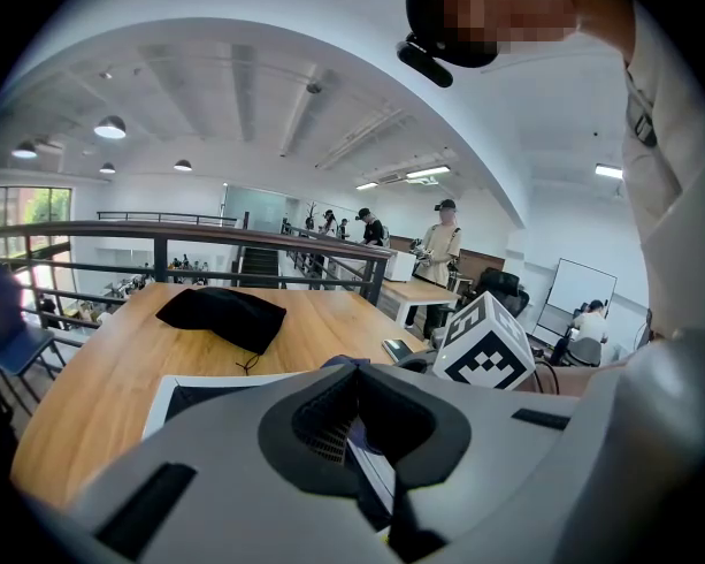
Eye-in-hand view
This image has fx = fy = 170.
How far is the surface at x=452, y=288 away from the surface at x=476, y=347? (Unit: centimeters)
Roughly 391 centimeters.

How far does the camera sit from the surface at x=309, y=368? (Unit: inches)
Around 15 inches.

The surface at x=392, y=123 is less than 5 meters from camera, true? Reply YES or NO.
YES

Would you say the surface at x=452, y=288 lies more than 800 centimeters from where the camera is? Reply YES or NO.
NO

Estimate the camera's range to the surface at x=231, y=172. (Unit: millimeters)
It's about 3902 millimeters away.

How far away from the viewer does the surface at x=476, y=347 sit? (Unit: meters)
0.11 meters.

